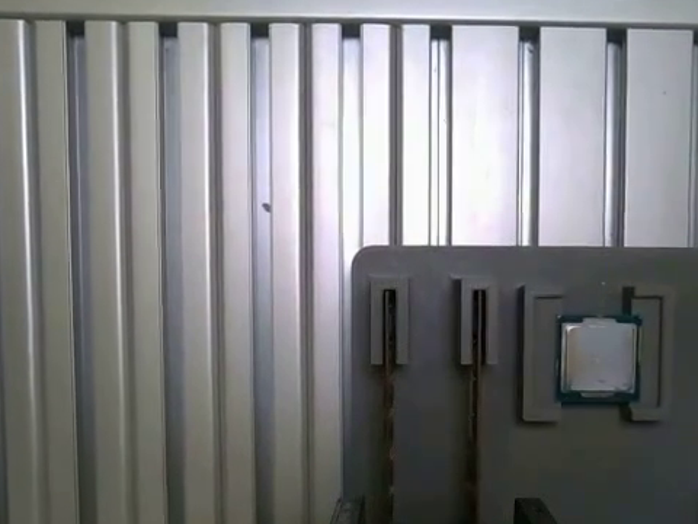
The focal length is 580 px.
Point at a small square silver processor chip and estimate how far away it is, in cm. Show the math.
Location: (596, 344)
Edge pixels: (599, 318), (599, 399)
Size in the image = 399 - 318 = 81 px
Physical size: about 3.5 cm
Distance = focal length * physical size / size in the image = 580 * 3.5 / 81 = 25.1 cm
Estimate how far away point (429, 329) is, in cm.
25.0
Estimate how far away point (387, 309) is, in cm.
22.3
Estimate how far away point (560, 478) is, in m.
0.26
